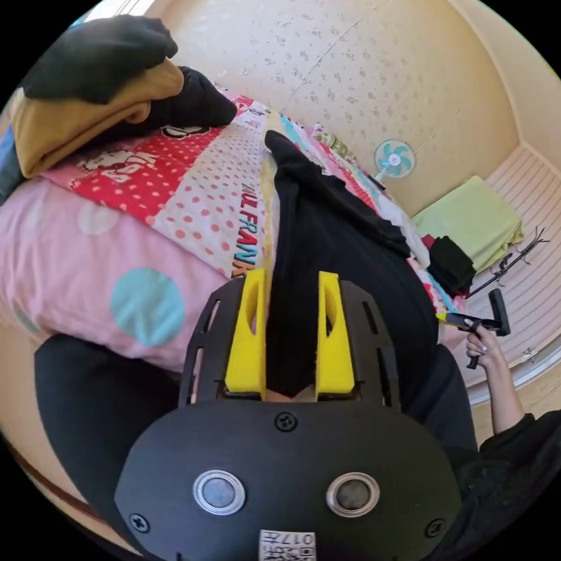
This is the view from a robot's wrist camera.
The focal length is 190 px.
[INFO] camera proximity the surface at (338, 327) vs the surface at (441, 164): surface at (338, 327)
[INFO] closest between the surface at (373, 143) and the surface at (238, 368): surface at (238, 368)
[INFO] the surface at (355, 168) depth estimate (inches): 51
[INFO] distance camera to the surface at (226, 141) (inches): 13
